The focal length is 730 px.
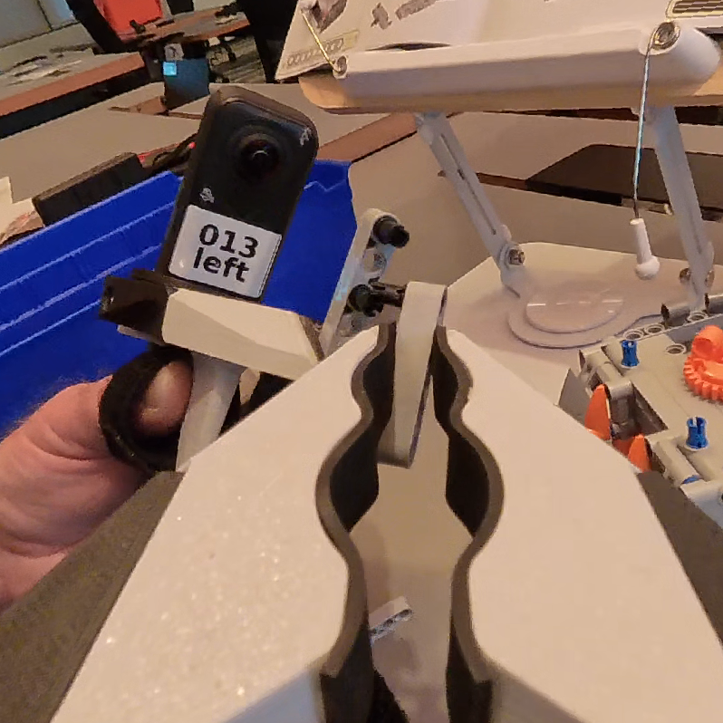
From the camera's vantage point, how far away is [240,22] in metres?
4.145

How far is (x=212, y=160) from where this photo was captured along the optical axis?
29.3 cm

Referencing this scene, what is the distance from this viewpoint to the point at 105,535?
85 millimetres

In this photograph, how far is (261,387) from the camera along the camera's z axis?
24.7 centimetres

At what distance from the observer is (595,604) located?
7.3 centimetres

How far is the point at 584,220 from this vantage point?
587mm

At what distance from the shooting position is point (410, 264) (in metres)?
0.611
